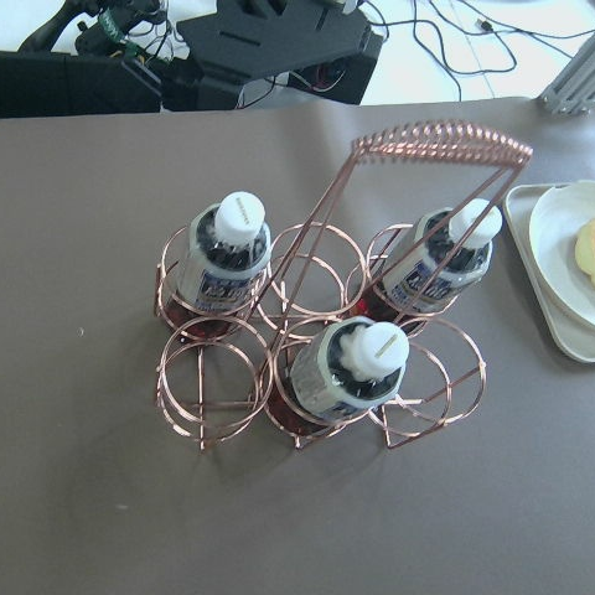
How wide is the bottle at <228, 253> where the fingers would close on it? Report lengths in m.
0.057 m

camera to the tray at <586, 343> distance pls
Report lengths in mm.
624 mm

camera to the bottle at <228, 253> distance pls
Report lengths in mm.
398 mm

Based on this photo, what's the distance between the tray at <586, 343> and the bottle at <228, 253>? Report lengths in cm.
45.8 cm

